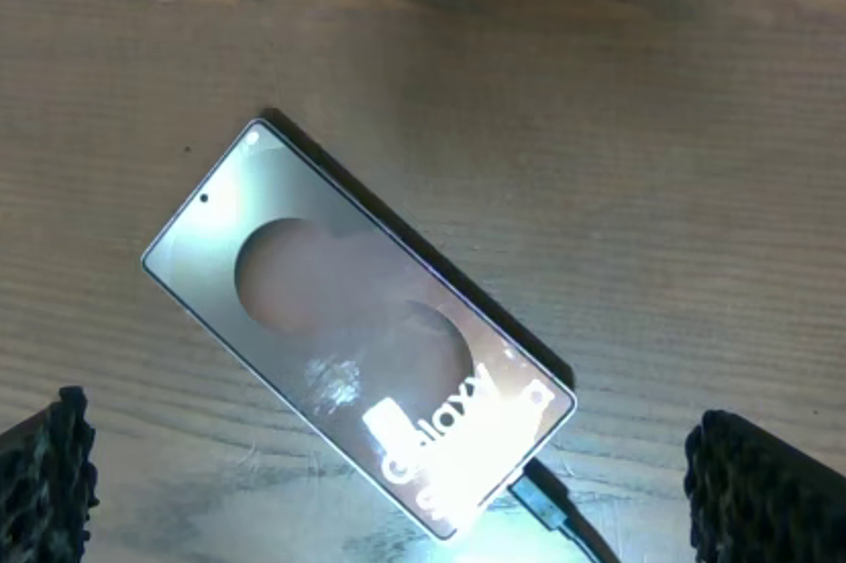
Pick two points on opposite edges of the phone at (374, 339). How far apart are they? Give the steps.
True span ~ 16.3 cm
Edge pixels: (201, 186), (523, 472)
Span in pixels = sqrt((523 - 201)**2 + (472 - 186)**2) = 431 px
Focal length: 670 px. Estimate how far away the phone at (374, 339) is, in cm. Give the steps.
Distance from the camera = focal length * true span / span in pixels = 670 * 16.3 / 431 = 25.3 cm
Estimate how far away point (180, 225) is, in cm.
25.8
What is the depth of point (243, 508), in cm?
26.5
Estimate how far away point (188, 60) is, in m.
0.267
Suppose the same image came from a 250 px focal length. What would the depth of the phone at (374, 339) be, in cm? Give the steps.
Distance from the camera = focal length * true span / span in pixels = 250 * 16.3 / 431 = 9.5 cm
